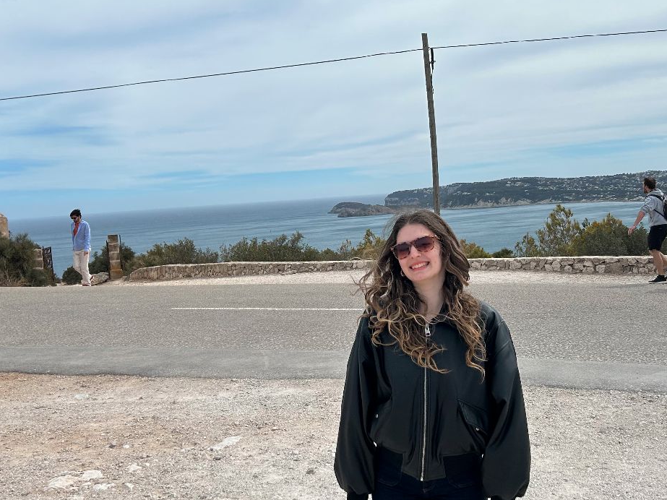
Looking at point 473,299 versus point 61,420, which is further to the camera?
point 61,420

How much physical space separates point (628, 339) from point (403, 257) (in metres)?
6.39

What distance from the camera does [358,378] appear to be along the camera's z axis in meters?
2.52

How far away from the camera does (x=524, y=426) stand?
244 cm

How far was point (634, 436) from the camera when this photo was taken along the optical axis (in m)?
5.21

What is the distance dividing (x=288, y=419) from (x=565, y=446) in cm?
211

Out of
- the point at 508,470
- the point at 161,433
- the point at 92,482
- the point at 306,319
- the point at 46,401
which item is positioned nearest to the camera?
the point at 508,470

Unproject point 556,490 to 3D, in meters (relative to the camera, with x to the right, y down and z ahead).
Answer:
(1.29, 1.39, 4.39)

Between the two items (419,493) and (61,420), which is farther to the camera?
(61,420)

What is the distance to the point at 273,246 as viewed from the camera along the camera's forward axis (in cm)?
2224

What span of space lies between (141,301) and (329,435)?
8.43 m

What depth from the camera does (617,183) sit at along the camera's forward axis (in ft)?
126

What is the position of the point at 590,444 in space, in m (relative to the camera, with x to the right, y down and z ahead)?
(1.74, 1.31, 5.12)

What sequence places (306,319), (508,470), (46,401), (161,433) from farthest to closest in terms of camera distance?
(306,319) → (46,401) → (161,433) → (508,470)

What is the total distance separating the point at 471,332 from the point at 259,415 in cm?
400

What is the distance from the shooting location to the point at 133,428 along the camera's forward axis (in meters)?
6.01

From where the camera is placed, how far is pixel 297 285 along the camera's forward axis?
1462 cm

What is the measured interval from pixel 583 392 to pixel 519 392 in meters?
4.19

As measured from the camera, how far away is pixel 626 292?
11367 mm

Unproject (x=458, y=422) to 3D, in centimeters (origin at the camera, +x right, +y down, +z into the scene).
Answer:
(39, 54, 240)

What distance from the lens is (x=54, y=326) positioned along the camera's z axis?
35.9 ft

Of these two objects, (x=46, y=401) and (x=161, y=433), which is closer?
(x=161, y=433)

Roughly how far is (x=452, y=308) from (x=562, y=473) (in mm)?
2590
